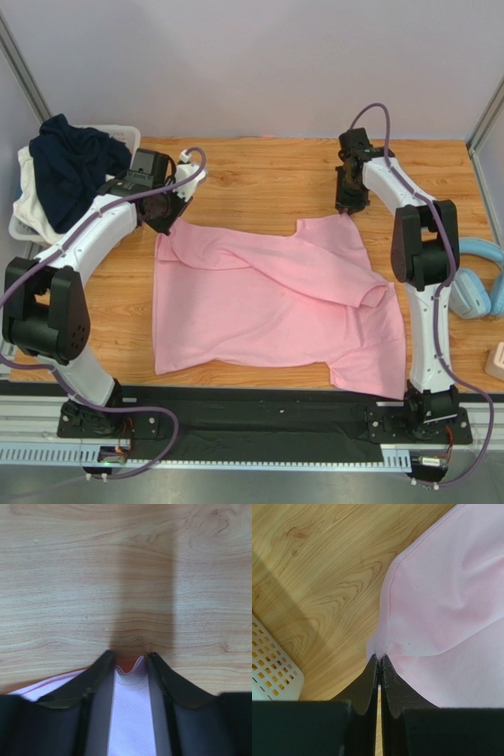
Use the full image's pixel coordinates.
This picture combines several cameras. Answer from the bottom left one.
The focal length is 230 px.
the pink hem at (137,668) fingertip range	0.013 m
